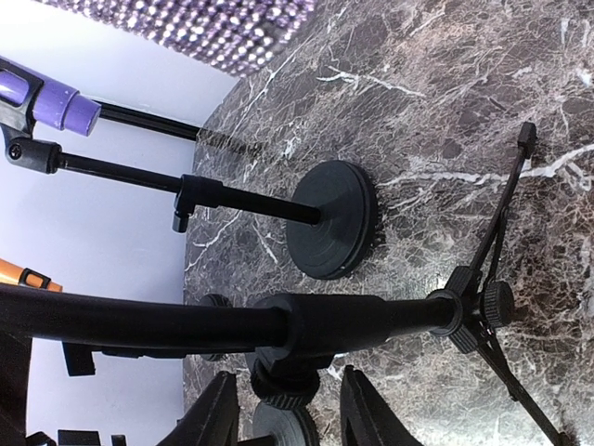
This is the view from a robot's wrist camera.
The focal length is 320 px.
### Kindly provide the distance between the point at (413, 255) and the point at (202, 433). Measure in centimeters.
around 20.0 centimeters

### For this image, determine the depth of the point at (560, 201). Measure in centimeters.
around 13.9 centimeters

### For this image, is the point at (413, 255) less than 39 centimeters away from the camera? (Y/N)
Y

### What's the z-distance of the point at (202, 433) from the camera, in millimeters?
around 60 millimeters

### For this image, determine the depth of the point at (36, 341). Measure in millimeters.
around 478 millimeters

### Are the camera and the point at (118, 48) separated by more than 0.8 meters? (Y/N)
N

